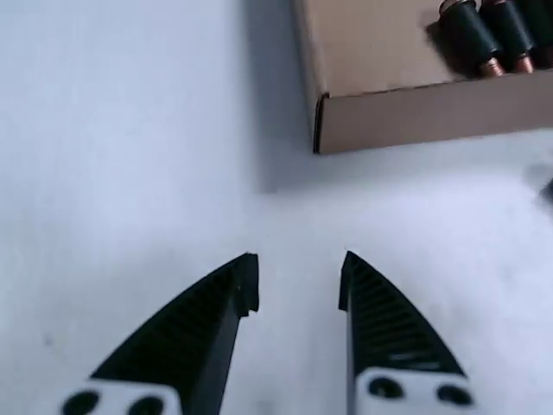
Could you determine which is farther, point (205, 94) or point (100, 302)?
point (205, 94)

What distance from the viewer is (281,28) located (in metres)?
0.236

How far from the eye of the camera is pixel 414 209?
0.187m

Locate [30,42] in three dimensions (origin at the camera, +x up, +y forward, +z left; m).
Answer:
(0.102, 0.242, 0.153)

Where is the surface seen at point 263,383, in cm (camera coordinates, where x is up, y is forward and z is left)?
(-7.2, 16.0, 0.6)

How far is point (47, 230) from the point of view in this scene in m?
0.192

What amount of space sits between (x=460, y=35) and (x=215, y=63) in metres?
0.134

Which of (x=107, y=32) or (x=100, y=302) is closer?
(x=100, y=302)

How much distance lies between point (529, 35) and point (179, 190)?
0.198m

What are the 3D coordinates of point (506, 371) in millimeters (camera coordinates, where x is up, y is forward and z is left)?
(-66, 158, -93)

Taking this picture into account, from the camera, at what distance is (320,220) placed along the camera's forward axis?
7.35 inches

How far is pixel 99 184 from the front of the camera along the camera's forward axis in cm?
20.0

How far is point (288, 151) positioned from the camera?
0.664 ft

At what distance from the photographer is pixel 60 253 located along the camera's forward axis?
18.7 cm

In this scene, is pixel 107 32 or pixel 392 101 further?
pixel 107 32

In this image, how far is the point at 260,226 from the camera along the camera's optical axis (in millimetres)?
187

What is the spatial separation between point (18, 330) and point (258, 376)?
0.109m

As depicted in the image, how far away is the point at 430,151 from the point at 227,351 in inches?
5.74

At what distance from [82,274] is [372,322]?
0.469 feet

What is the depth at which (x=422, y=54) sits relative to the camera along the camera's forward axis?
0.220 metres

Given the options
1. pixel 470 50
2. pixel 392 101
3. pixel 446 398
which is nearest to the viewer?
pixel 446 398

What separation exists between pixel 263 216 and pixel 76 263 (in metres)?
0.090

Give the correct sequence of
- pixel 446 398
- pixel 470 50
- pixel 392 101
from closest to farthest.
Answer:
pixel 446 398
pixel 392 101
pixel 470 50
